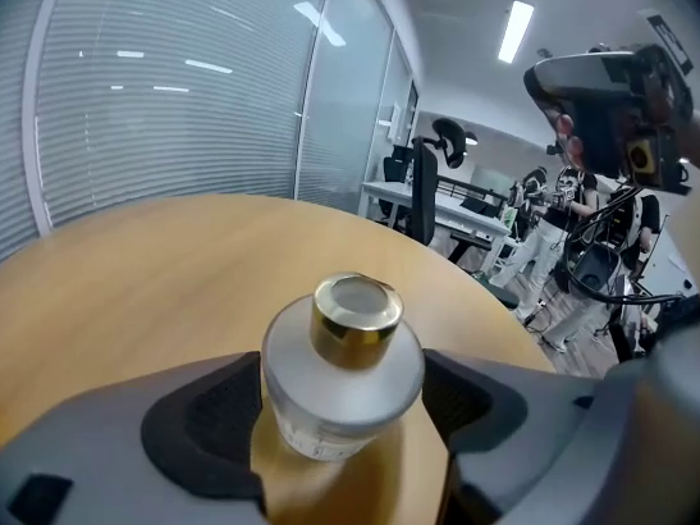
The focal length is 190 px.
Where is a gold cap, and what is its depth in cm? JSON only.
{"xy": [355, 311], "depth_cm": 5.5}
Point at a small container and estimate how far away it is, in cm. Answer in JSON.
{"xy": [343, 363], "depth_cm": 5.7}
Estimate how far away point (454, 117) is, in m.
2.81
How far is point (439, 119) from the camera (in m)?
0.56
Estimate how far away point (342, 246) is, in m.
0.33
